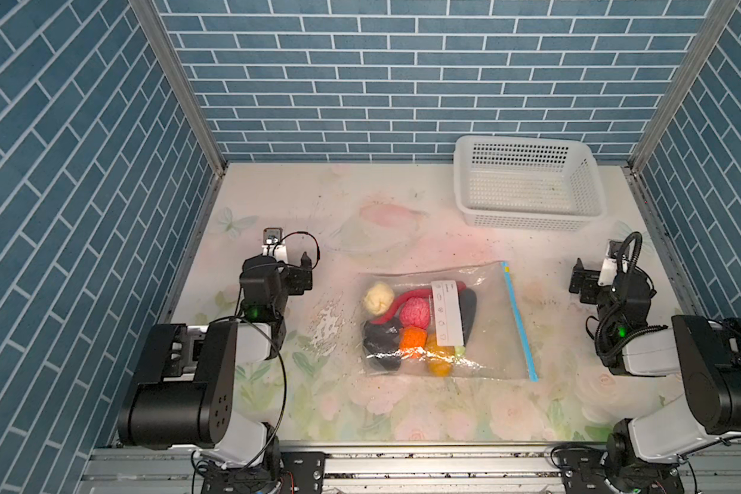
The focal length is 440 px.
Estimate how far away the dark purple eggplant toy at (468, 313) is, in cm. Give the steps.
Opposite edges: (468, 287), (468, 339)
Real span: about 11.5 cm
Span in pixels = 339 - 287 = 52 px
Distance from the camera = focal length * real span / span in pixels = 440 * 11.5 / 52 = 97.3 cm
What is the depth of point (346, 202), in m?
1.153
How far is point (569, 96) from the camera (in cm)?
110.5
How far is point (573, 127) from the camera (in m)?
1.183
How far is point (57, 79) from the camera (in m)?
0.704
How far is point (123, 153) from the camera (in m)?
0.860
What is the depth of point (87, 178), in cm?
76.0
